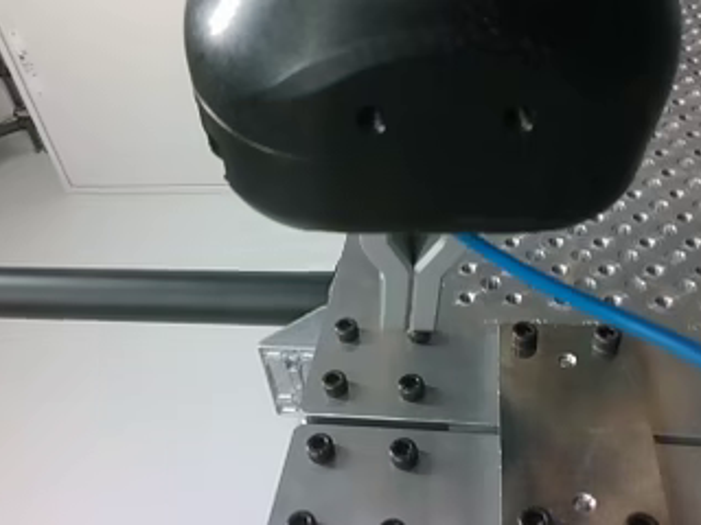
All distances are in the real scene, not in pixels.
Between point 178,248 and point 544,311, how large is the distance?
1.326 meters

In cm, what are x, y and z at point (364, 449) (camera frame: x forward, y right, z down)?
(23.5, 0.5, 6.7)

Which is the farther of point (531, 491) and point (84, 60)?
point (84, 60)

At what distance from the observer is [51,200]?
174.6 cm

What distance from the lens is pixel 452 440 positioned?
233mm

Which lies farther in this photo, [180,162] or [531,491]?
[180,162]

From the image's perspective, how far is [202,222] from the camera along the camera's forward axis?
158.9 cm

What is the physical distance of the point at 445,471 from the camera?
224 mm

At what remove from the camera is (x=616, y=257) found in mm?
301

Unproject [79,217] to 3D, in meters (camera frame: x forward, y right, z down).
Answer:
(1.662, -0.667, -0.110)

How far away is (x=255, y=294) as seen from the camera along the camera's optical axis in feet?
1.171

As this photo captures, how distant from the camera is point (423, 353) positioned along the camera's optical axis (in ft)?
0.880

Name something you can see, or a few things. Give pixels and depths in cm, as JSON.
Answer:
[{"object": "bolted metal plate", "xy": [404, 379], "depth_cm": 25.2}]

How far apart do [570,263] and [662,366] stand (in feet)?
0.222

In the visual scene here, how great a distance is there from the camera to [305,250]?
4.789ft

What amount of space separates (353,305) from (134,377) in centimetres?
105.2

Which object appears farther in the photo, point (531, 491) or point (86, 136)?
point (86, 136)

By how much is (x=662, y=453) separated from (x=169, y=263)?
1.356m
